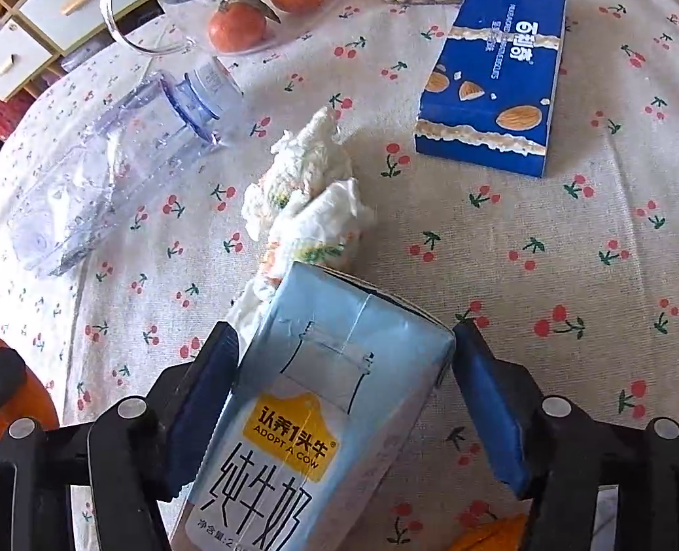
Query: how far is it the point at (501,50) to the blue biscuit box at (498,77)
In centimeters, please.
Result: 1.7 cm.
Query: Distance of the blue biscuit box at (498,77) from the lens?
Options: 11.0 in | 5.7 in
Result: 5.7 in
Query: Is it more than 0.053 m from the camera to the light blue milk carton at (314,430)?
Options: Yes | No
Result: Yes
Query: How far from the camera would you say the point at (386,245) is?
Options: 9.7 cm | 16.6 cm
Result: 16.6 cm
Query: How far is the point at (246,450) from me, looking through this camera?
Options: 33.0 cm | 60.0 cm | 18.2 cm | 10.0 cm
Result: 10.0 cm
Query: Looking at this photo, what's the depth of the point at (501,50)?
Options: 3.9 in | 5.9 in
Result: 5.9 in
